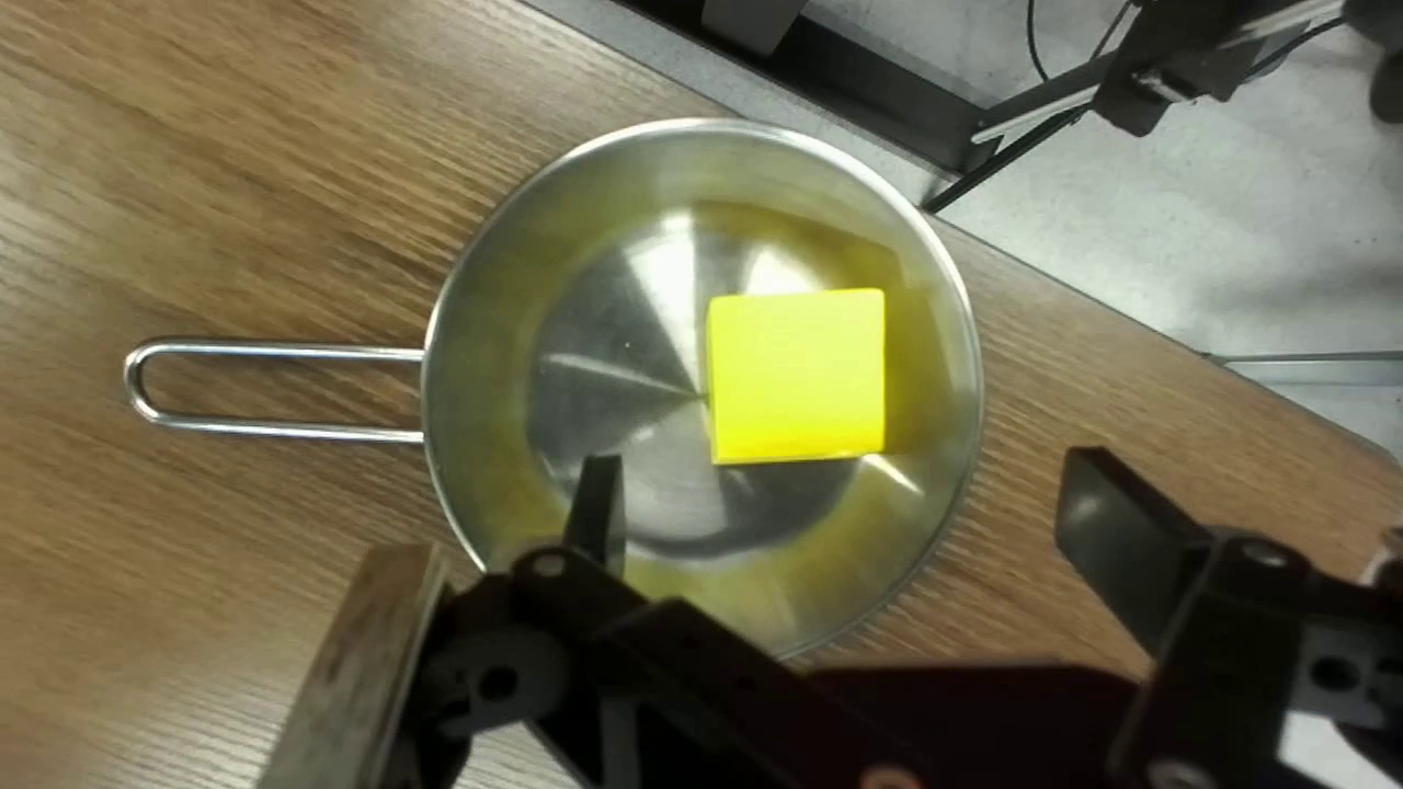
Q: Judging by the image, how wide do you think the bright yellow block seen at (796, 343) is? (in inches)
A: Approximately 1.7 in.
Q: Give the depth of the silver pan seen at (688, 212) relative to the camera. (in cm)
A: About 20.9 cm from the camera.
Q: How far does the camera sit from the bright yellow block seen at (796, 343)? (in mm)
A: I'd say 191 mm.
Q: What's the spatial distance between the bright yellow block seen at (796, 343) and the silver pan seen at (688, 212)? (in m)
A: That's roughly 0.047 m.
